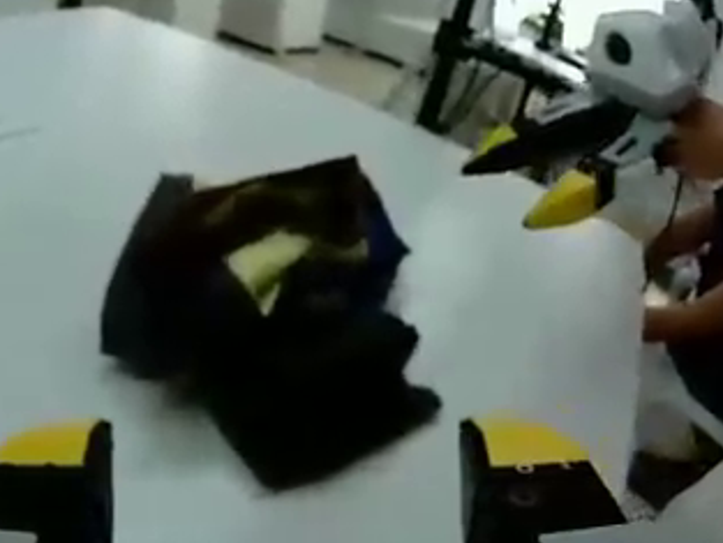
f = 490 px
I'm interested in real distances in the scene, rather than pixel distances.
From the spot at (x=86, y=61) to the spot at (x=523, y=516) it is 0.738m.
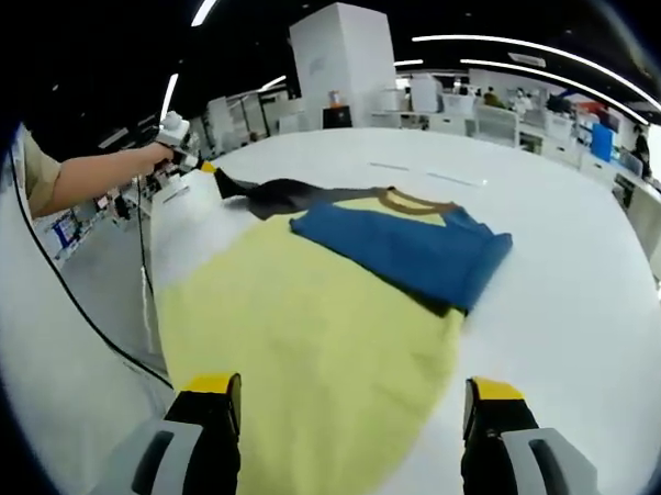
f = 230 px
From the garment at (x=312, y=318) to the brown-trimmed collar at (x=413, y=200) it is 0.264m.
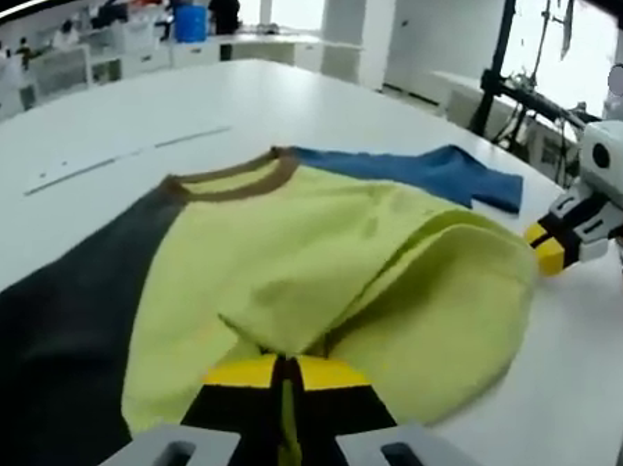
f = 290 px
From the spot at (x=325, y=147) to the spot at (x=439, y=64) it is 4.605m.
